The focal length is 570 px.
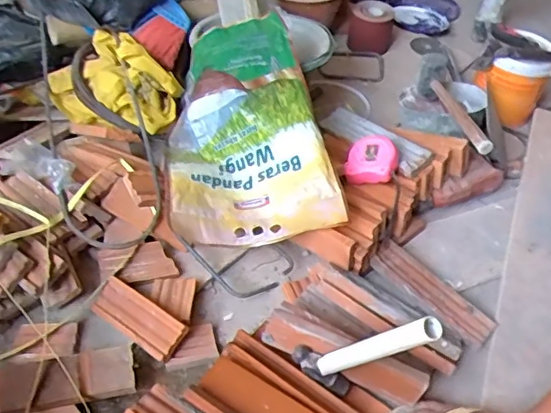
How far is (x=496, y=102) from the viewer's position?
127.0cm

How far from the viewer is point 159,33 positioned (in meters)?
1.110

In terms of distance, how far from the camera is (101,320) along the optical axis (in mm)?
828

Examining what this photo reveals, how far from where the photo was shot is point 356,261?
90.2 centimetres

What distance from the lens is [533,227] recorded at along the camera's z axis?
104.2cm

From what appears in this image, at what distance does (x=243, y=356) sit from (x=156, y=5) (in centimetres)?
76.5

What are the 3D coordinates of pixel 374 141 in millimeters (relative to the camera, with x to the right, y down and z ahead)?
(173, -113, 990)

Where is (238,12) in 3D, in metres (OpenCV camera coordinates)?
(-0.077, -0.409, 1.191)

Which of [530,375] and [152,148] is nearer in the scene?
[530,375]

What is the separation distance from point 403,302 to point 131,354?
1.391 feet

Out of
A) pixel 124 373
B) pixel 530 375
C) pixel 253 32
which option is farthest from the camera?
pixel 253 32

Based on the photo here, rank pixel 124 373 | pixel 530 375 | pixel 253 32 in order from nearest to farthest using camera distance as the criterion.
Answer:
pixel 124 373
pixel 530 375
pixel 253 32

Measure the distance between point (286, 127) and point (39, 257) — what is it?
42.9cm

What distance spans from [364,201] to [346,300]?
0.189 m

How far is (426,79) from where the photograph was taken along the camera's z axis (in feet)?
3.913

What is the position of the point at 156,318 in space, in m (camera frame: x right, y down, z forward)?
(-0.169, 0.160, 0.805)

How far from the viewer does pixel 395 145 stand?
1.002 m

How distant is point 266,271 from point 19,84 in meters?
0.654

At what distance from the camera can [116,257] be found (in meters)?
0.891

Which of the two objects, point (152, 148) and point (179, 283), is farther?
point (152, 148)

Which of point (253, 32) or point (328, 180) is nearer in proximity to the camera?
point (328, 180)

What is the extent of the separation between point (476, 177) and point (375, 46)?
26.32 inches

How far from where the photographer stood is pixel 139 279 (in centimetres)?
87.5
